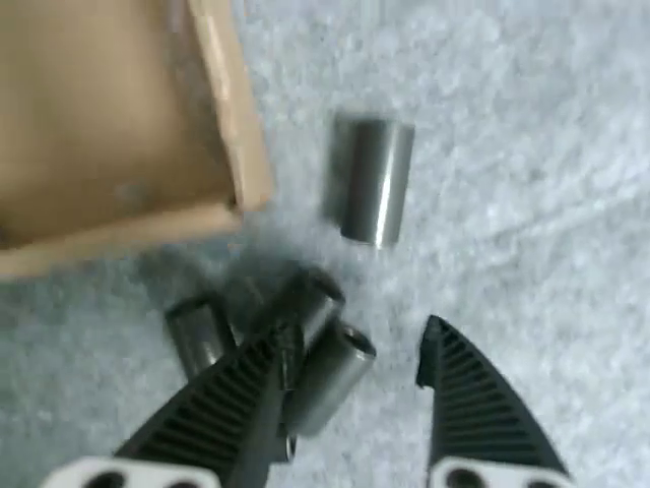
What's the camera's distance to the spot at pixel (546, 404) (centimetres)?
15.3 cm.
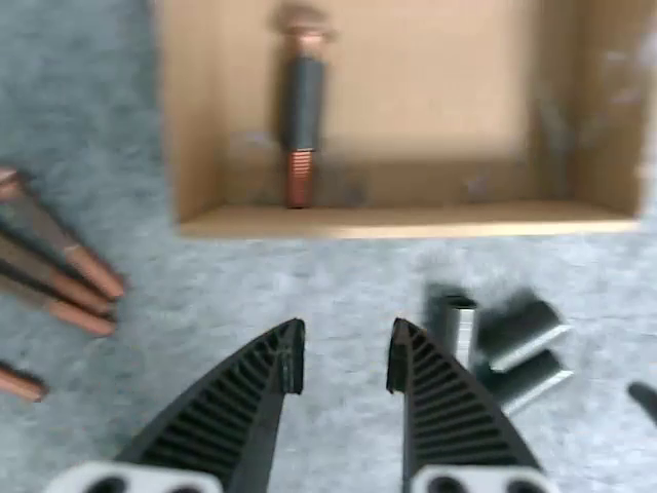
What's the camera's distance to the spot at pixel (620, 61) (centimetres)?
16.8 cm.
